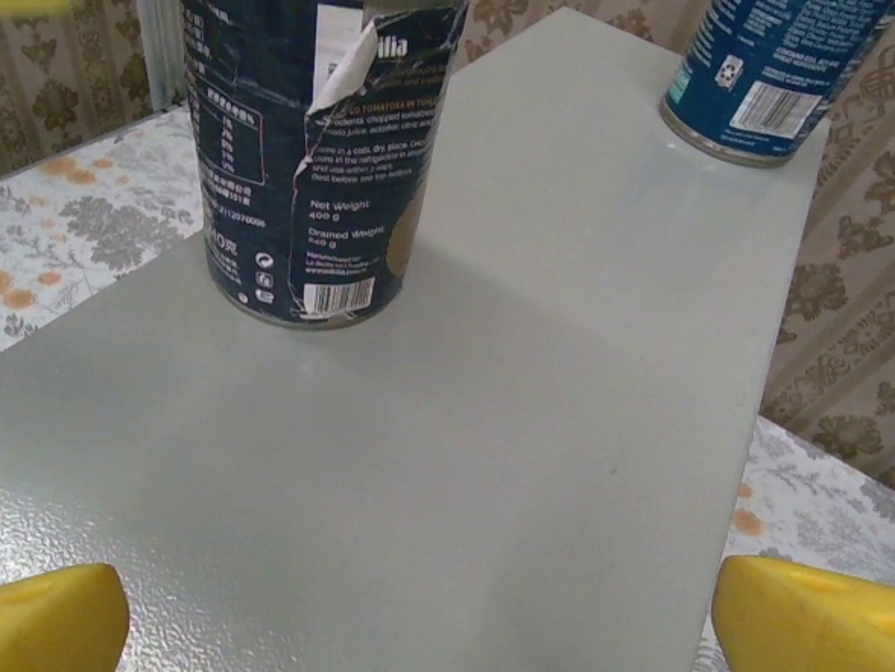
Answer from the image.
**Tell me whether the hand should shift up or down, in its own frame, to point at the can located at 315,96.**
up

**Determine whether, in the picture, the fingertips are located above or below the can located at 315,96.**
below

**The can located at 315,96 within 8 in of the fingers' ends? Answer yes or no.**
yes

